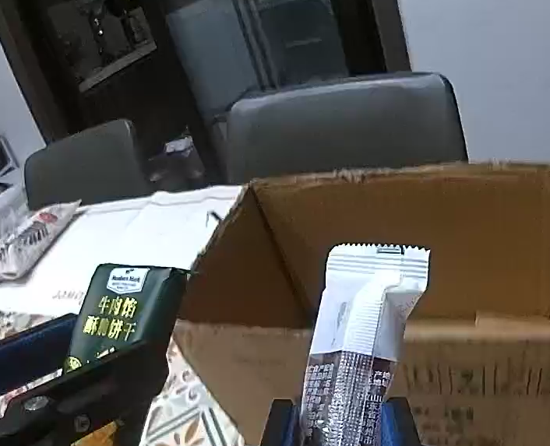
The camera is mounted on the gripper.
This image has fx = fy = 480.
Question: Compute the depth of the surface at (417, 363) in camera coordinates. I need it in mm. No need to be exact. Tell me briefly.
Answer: Somewhere near 206 millimeters.

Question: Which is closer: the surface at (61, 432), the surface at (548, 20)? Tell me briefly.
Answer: That's the surface at (61, 432).

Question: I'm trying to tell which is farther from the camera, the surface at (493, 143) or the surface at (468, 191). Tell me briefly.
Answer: That's the surface at (493, 143).

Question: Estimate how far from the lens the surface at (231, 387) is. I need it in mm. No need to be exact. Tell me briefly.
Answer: 279 millimeters.

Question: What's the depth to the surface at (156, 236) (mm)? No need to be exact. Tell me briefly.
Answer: 702 millimeters, roughly.

